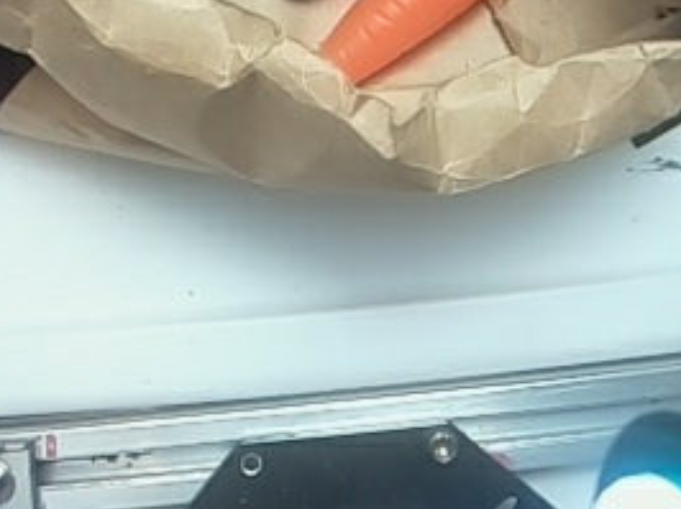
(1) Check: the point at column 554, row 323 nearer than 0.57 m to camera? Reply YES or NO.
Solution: YES
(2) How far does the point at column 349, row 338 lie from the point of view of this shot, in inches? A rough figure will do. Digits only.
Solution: 11
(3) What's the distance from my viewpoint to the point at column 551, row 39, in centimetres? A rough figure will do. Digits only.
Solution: 28
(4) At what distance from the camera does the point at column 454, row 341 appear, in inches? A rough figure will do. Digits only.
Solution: 11
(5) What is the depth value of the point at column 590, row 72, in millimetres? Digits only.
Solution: 179
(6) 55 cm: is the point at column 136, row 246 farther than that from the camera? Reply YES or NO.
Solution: NO
